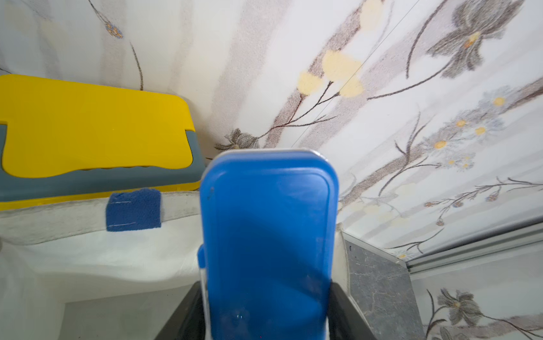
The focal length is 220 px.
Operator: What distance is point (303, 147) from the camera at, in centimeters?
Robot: It's about 45.3 cm away.
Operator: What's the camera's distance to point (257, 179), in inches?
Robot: Somewhere near 2.8 in.
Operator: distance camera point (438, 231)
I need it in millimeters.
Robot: The camera is 617 mm from point (438, 231).
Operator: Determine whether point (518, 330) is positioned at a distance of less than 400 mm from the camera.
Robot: no
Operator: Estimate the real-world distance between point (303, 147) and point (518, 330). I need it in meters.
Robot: Best guess: 0.614 m.
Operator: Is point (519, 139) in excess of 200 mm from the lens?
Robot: yes
